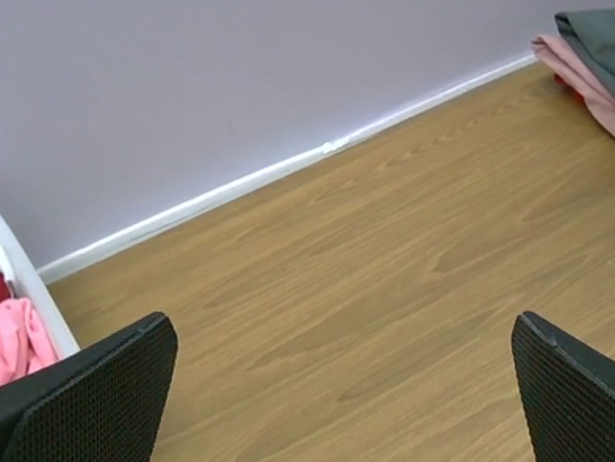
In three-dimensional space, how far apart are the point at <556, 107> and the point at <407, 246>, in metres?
0.292
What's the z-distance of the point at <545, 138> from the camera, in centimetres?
68.0
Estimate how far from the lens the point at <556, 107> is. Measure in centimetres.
72.2
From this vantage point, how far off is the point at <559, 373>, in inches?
4.4
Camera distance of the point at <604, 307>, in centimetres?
49.0
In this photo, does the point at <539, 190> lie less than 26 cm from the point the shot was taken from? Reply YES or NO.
NO
